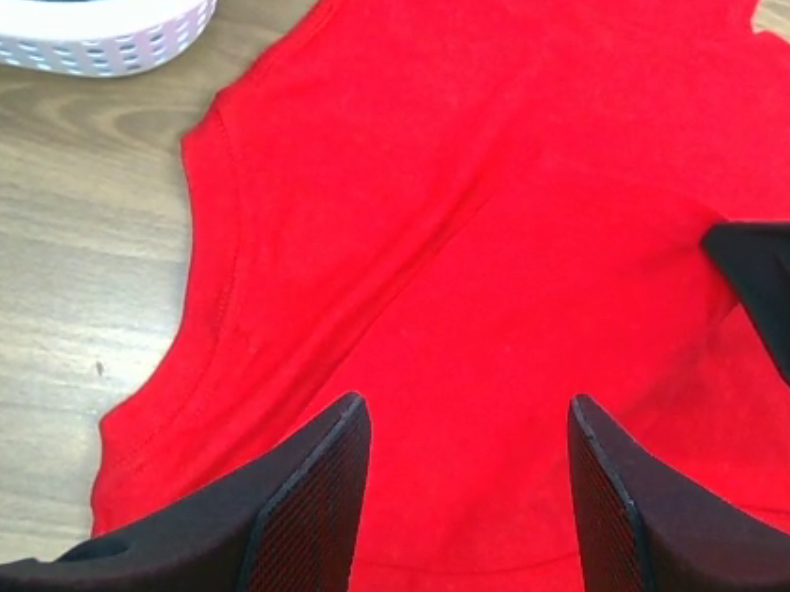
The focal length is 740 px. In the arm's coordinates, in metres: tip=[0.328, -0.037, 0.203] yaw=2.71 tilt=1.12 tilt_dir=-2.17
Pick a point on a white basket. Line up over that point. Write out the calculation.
White basket: pixel (123, 34)
Spot straight below the gripper: (348, 446)
Gap right in the picture ≈ -0.089 m
Gap up in the picture ≈ 0.129 m
Picture right, in the arm's axes = (cos(yaw), sin(yaw)) = (cos(2.71), sin(2.71)) = (-0.908, 0.418)
Picture up, in the arm's axes = (-sin(yaw), cos(yaw)) = (-0.418, -0.908)
Move = gap right × picture right + gap up × picture up = -0.089 × (-0.908, 0.418) + 0.129 × (-0.418, -0.908) = (0.027, -0.154) m
New position = tip + move = (0.328, -0.037) + (0.027, -0.154) = (0.355, -0.191) m
Distance to move = √(0.027² + (-0.154)²) = 0.156 m
Lined up to begin with (within 0.02 m)? 0.156 ≥ 0.02, so no
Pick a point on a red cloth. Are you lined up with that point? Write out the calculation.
Red cloth: pixel (459, 189)
Spot straight below the gripper: (348, 446)
Gap right in the picture ≈ 0.048 m
Gap up in the picture ≈ 0.121 m
Picture right, in the arm's axes = (cos(yaw), sin(yaw)) = (cos(2.71), sin(2.71)) = (-0.908, 0.418)
Picture up, in the arm's axes = (-sin(yaw), cos(yaw)) = (-0.418, -0.908)
Move = gap right × picture right + gap up × picture up = 0.048 × (-0.908, 0.418) + 0.121 × (-0.418, -0.908) = (-0.094, -0.090) m
New position = tip + move = (0.328, -0.037) + (-0.094, -0.090) = (0.234, -0.127) m
Distance to move = √((-0.094)² + (-0.090)²) = 0.130 m
Lined up (within 0.02 m)? 0.130 ≥ 0.02, so no
